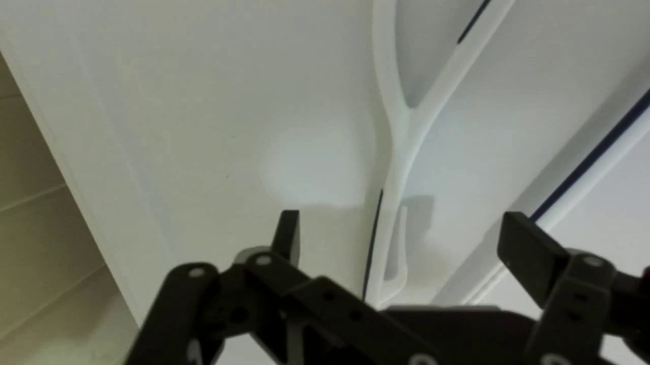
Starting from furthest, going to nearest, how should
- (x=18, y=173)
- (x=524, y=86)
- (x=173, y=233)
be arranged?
(x=18, y=173), (x=173, y=233), (x=524, y=86)

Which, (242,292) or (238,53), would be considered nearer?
(242,292)

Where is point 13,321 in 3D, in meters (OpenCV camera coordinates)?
(-0.220, 0.097, 0.261)

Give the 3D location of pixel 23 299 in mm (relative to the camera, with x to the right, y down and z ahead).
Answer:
(-220, 84, 270)

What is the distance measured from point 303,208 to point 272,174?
1.00 inches

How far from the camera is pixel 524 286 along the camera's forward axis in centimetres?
14.0

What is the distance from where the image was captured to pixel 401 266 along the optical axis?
0.207m

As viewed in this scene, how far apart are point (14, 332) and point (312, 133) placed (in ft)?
0.844

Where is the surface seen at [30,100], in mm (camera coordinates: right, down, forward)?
(-164, -46, 205)

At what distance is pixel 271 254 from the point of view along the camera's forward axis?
11.8 centimetres

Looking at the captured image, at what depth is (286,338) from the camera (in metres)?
0.098

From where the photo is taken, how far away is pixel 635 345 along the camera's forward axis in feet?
0.371

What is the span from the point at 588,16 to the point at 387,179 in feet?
0.350

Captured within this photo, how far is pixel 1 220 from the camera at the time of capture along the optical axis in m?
0.268

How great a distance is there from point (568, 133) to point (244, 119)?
0.153 meters

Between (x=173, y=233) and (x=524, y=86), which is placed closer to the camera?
(x=524, y=86)

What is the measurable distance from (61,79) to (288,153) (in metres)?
0.130

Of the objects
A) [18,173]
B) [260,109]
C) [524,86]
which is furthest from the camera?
[18,173]

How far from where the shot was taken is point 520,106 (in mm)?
166

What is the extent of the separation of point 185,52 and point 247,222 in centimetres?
9.6

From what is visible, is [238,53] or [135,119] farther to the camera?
[135,119]

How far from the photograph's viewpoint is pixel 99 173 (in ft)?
0.709

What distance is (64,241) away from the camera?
0.308 metres
